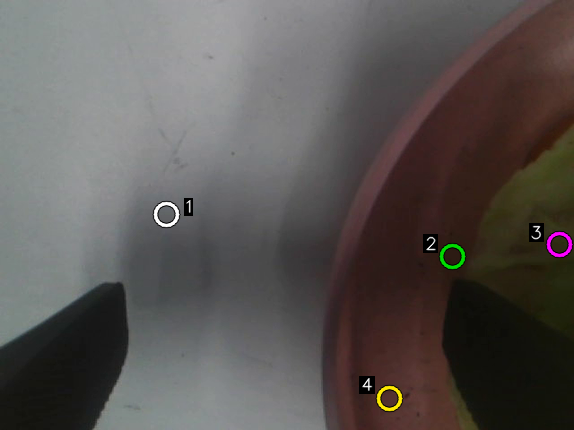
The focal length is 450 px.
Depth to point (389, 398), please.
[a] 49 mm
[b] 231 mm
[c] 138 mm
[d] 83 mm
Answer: [c]
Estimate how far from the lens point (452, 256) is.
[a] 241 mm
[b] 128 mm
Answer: [b]
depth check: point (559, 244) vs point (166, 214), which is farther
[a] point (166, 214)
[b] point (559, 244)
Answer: [a]
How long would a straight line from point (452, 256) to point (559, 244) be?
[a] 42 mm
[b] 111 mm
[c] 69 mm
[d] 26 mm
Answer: [d]
